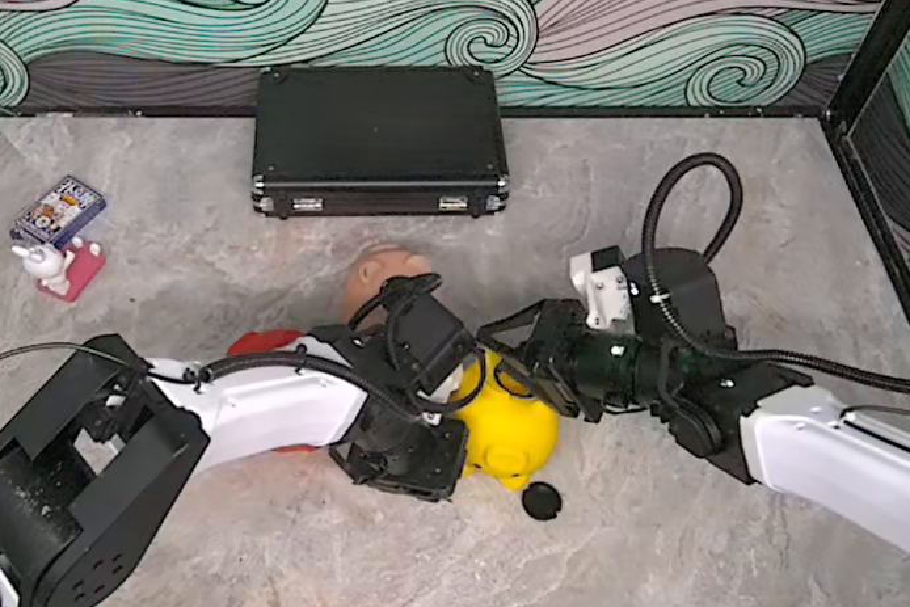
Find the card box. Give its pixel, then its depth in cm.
(70, 203), 112.2 cm
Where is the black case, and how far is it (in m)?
(349, 140), 1.164 m
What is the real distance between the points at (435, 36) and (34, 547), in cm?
84.5
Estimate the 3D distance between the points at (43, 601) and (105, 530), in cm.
4.7
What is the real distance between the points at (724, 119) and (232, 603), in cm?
85.5
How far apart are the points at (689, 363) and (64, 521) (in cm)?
44.4
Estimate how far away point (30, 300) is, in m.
1.054
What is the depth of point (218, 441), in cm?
55.2
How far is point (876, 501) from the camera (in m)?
0.538
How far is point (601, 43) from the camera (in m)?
1.211
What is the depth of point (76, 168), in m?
1.175
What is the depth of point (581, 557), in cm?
87.2
